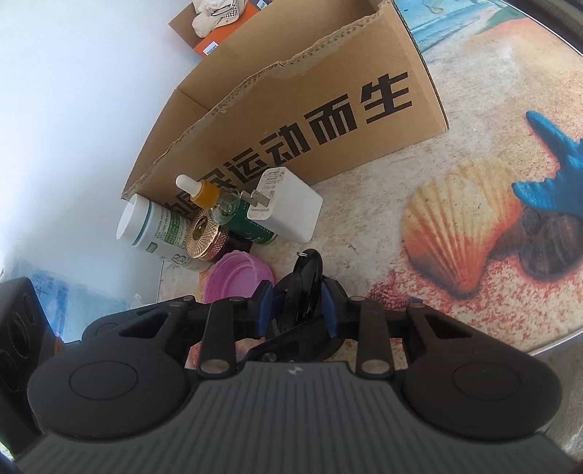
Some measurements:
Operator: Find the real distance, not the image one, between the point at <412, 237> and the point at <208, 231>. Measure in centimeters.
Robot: It's about 17.2 centimeters.
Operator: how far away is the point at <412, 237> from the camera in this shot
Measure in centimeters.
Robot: It's roughly 16.6 centimeters from the lens.
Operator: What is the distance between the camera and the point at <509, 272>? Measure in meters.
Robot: The camera is 0.116 meters from the point at <509, 272>.
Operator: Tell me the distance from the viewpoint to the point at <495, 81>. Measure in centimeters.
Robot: Maybe 15.8 centimeters.
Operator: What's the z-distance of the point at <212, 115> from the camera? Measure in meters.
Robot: It's roughly 0.168 meters from the lens.
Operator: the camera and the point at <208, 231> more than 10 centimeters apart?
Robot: yes
